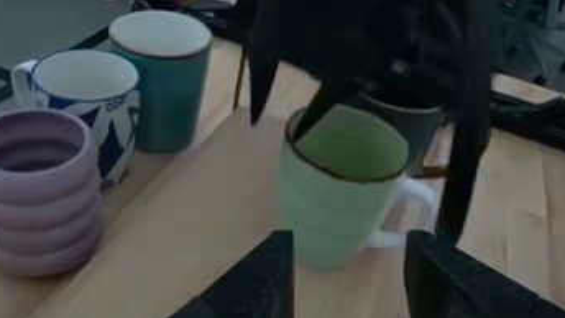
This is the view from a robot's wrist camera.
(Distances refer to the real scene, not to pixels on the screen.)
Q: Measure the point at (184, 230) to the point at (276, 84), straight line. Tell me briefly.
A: Roughly 0.321 meters in a straight line.
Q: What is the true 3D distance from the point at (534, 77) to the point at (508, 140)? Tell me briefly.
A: Approximately 2.199 meters.
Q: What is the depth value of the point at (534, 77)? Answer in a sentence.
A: It's 2.611 meters away.
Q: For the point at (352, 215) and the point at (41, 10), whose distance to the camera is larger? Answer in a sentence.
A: The point at (41, 10), it's more distant.
